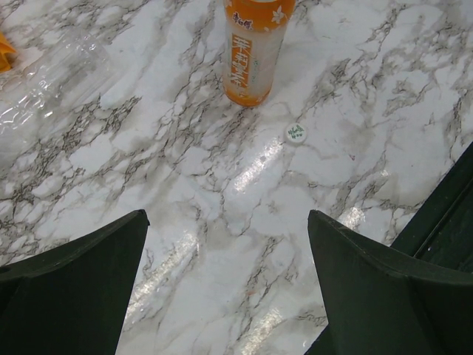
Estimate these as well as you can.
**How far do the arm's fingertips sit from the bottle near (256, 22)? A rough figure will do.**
Approx. 18 centimeters.

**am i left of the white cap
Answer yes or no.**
Yes.

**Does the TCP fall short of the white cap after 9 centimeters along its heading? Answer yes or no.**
Yes.

